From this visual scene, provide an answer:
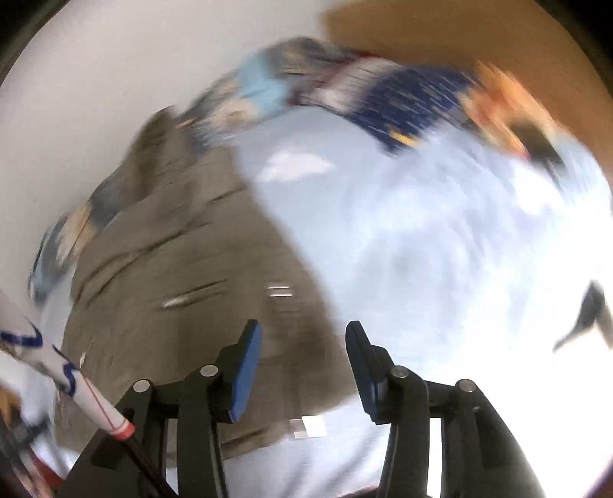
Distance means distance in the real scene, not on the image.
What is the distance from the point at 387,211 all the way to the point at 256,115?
0.60 metres

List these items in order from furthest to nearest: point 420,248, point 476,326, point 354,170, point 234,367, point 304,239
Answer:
point 354,170 → point 304,239 → point 420,248 → point 476,326 → point 234,367

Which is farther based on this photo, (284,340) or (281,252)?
(281,252)

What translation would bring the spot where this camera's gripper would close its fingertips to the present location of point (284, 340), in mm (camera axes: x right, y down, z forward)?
(-15, 19, 35)

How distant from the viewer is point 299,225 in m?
0.28

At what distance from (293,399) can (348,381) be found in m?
0.04

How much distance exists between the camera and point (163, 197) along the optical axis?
1.047 ft

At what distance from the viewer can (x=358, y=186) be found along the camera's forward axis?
0.952 ft

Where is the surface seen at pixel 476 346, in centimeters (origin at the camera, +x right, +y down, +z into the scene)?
(13.7, 6.6, 14.2)

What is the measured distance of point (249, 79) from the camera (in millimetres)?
555

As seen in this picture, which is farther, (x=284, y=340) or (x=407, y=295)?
(x=407, y=295)

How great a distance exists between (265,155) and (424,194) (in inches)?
12.97

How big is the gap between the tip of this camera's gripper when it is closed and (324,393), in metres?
0.05

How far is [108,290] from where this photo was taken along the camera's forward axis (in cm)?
29.5

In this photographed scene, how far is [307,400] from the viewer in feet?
0.46

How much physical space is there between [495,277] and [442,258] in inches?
2.32

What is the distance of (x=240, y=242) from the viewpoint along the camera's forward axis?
243 millimetres

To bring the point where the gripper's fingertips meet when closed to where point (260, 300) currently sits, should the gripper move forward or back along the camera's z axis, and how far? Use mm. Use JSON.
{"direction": "forward", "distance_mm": 62}

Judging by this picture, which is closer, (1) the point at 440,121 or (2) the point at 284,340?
(2) the point at 284,340

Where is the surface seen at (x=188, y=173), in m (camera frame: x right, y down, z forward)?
(-0.205, -0.159, 0.362)

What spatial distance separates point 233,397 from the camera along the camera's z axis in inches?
2.46

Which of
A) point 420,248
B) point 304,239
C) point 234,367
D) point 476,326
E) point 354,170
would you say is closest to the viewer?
point 234,367

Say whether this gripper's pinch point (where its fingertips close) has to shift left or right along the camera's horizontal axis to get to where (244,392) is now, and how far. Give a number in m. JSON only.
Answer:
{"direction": "left", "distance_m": 0.021}

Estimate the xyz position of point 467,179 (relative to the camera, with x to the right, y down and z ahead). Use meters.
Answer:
(0.214, -0.110, 0.240)

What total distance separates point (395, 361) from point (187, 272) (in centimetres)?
22.8

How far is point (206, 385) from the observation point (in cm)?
6.4

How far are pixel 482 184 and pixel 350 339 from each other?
27.8 cm
